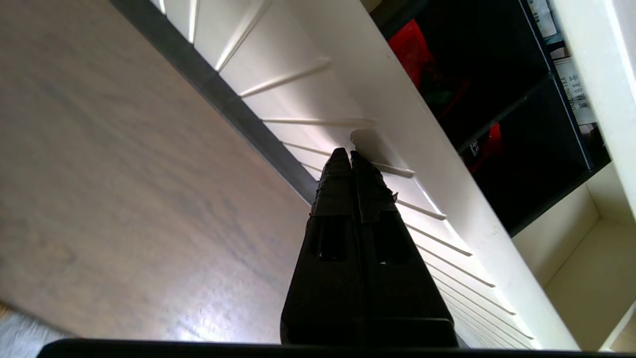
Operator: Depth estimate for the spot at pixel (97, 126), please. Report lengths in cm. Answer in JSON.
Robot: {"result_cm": 41.4}
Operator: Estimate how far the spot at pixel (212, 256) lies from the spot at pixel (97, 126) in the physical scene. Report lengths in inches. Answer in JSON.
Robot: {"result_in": 9.6}
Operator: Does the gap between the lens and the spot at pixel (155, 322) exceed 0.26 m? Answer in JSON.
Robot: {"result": true}
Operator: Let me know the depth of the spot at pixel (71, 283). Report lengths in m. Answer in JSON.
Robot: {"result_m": 0.431}
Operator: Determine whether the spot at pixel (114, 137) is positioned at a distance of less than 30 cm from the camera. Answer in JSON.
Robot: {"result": false}
